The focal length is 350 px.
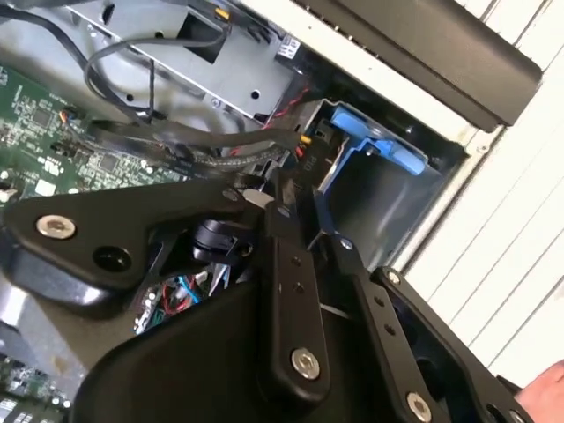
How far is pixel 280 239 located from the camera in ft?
0.337

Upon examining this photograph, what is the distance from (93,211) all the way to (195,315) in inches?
1.28

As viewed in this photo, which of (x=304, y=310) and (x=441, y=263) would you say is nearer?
(x=304, y=310)

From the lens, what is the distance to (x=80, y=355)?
6.1 centimetres

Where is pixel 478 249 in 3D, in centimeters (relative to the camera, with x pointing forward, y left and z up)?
(35.1, -20.1, -4.0)

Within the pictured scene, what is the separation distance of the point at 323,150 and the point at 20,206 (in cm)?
12.2

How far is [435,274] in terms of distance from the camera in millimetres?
355

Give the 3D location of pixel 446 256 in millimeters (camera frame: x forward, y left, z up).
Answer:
(351, -167, -47)

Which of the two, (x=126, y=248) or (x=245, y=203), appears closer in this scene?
(x=126, y=248)

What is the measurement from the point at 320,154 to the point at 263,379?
11.8 centimetres

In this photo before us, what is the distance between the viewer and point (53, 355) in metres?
0.064

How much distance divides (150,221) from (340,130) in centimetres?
10.6

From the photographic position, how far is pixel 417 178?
0.189 metres

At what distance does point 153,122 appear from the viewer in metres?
0.279

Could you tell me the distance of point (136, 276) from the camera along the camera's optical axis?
0.068m

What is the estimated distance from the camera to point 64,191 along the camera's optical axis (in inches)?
11.41

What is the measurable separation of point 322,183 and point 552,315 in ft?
1.234

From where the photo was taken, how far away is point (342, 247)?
12.1cm

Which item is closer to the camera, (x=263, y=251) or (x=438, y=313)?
(x=263, y=251)

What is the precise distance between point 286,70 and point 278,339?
173 millimetres

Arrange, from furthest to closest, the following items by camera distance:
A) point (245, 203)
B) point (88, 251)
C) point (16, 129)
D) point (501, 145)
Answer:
point (501, 145), point (16, 129), point (245, 203), point (88, 251)

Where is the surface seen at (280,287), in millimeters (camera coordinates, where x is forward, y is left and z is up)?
(82, 0, -18)

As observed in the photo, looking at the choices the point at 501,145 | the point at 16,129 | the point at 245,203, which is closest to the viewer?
the point at 245,203
